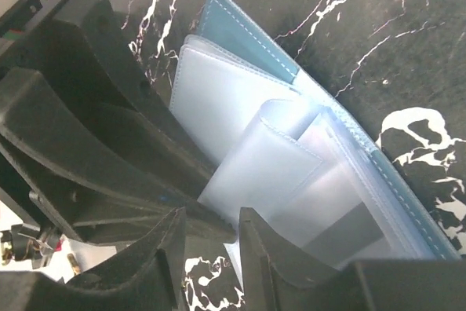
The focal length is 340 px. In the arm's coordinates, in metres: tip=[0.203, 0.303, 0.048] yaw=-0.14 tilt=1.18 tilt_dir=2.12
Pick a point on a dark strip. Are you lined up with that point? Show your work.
Dark strip: at (346, 228)
Going straight down, the gripper lands at: (273, 204)
Offset right in the image ≈ 0.047 m
Offset up in the image ≈ -0.002 m
Image right, in the arm's axes = (cos(yaw), sin(yaw)) = (cos(-0.14), sin(-0.14)) = (0.990, -0.140)
Image up, in the arm's axes = (-sin(yaw), cos(yaw)) = (0.140, 0.990)
Move = offset right × image right + offset up × image up = 0.047 × (0.990, -0.140) + (-0.002) × (0.140, 0.990) = (0.046, -0.009) m
Goal = tip + move = (0.203, 0.303) + (0.046, -0.009) = (0.249, 0.294) m
Distance to move = √(0.046² + (-0.009)²) = 0.047 m
Lined up (within 0.02 m)? 0.047 ≥ 0.02, so no
